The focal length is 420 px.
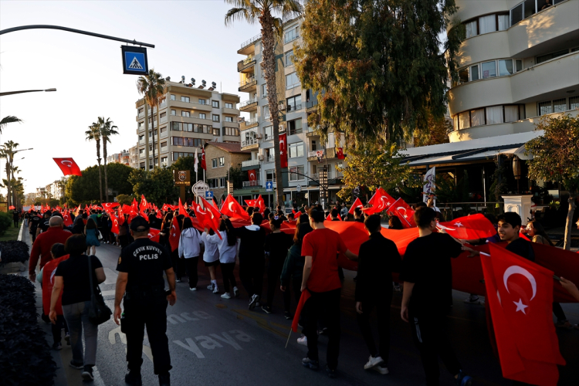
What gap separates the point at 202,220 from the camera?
1084cm

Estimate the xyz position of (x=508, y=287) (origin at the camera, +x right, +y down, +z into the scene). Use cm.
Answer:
(207, 89, 397)

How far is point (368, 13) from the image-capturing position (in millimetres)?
23172

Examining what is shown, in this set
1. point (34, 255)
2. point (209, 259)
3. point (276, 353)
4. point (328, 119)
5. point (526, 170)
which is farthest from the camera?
point (328, 119)

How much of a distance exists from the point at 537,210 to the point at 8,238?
90.8 ft

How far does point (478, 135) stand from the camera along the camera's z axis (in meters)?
25.2

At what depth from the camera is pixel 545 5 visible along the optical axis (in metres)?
22.1

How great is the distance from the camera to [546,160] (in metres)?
11.3

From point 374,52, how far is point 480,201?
10181mm

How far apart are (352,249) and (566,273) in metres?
3.38

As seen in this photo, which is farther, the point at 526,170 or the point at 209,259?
the point at 526,170

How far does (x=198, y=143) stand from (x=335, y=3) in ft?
190

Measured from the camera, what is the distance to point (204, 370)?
17.5 feet

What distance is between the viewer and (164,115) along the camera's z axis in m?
77.3

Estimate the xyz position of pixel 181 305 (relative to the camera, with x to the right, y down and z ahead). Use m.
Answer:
(-2.27, 2.35, 8.80)

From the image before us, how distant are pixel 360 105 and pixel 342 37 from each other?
159 inches

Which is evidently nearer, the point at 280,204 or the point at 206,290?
the point at 206,290

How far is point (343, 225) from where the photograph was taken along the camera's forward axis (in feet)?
27.3

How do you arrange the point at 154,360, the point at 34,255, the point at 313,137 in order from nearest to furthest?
the point at 154,360 < the point at 34,255 < the point at 313,137

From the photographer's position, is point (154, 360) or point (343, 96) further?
point (343, 96)

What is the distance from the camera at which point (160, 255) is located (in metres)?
4.78

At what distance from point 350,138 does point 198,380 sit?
22.7 meters

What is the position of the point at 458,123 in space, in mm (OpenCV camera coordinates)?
(10781, -4445, 26766)
